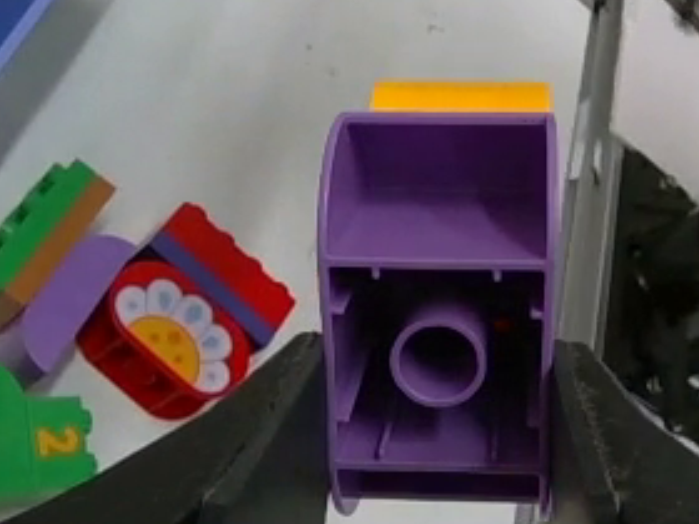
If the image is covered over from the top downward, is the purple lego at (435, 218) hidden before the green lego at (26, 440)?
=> yes
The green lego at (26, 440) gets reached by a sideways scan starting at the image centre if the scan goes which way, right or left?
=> left
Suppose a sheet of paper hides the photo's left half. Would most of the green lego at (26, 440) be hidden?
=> yes
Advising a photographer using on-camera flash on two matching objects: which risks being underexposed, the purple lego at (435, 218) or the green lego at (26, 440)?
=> the green lego
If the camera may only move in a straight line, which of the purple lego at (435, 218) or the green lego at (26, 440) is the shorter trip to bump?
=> the purple lego
